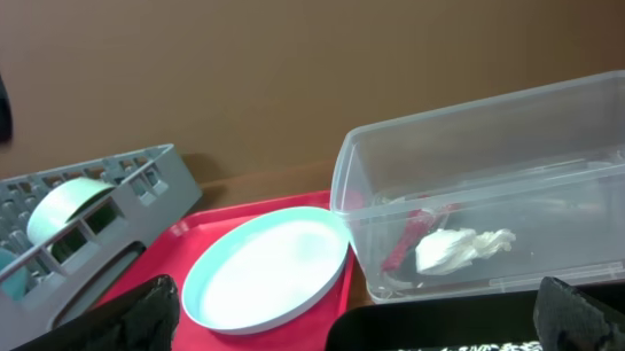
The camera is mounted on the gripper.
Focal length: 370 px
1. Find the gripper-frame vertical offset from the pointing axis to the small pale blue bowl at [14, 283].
7.8 inches down
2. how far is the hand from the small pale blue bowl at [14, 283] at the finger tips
17.6 inches
